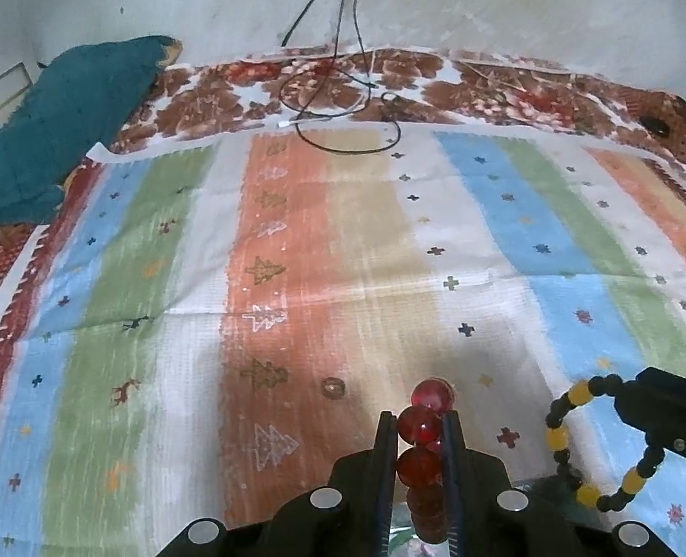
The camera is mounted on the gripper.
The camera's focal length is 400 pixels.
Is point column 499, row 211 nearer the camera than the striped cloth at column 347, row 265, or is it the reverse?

striped cloth at column 347, row 265

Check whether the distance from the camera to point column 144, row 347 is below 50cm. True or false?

True.

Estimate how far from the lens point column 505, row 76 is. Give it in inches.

33.5

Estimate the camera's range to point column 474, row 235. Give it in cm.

46.5

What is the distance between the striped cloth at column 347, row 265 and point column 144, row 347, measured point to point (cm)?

22.9

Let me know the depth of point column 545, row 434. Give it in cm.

28.0

